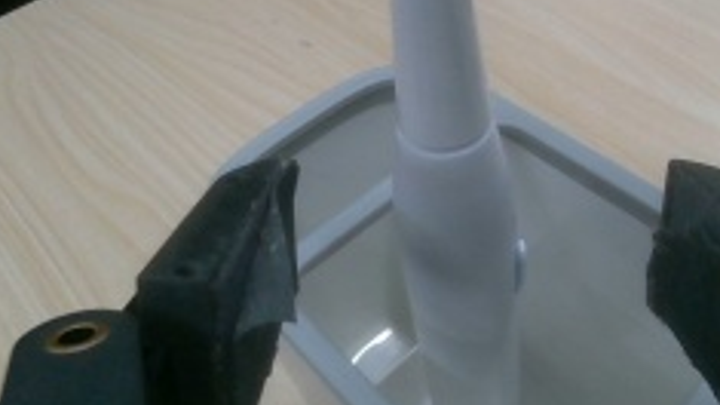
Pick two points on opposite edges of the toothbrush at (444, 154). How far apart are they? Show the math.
Real size ≈ 1.8 cm
Endpoints: (396, 162), (502, 146)
Apparent size = sqrt((502 - 396)^2 + (162 - 146)^2) = 107 px
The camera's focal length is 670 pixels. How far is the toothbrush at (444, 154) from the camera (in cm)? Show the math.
Distance = focal length * real size / apparent size = 670 * 1.8 / 107 = 11.3 cm
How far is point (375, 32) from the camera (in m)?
0.38
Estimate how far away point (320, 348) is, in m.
0.12
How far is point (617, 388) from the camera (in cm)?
19.9
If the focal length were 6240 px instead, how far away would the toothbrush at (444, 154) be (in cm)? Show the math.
Distance = focal length * real size / apparent size = 6240 * 1.8 / 107 = 105.0 cm
